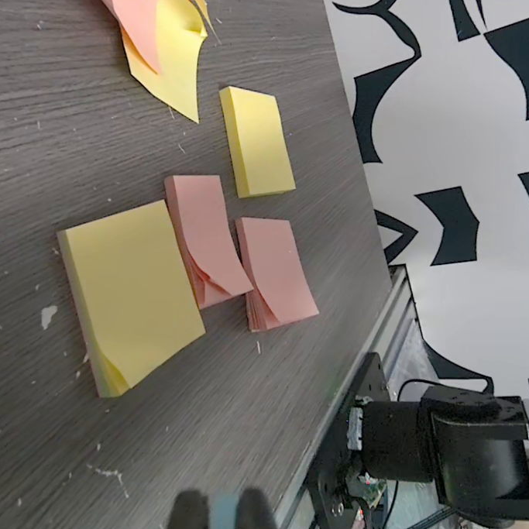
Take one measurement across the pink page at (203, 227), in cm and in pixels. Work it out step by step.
Physical size ≈ 7.6 cm
Edges: (188, 176), (225, 300)
Apparent size = √((225 − 188)² + (300 − 176)²) = 129 px
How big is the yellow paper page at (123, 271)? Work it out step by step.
Physical size ≈ 7.5 cm
Edges: (107, 217), (154, 369)
Apparent size = √((154 − 107)² + (369 − 217)²) = 159 px
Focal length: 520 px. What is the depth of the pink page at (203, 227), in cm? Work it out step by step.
Distance from the camera = focal length × physical size / apparent size = 520 × 7.6 / 129 = 30.6 cm
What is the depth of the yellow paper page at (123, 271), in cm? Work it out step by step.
Distance from the camera = focal length × physical size / apparent size = 520 × 7.5 / 159 = 24.5 cm
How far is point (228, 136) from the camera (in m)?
0.383
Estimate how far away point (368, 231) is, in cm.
63.7
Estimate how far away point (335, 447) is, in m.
0.436
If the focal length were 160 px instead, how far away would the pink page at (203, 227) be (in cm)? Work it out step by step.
Distance from the camera = focal length × physical size / apparent size = 160 × 7.6 / 129 = 9.4 cm
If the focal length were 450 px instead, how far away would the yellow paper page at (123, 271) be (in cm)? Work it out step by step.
Distance from the camera = focal length × physical size / apparent size = 450 × 7.5 / 159 = 21.2 cm
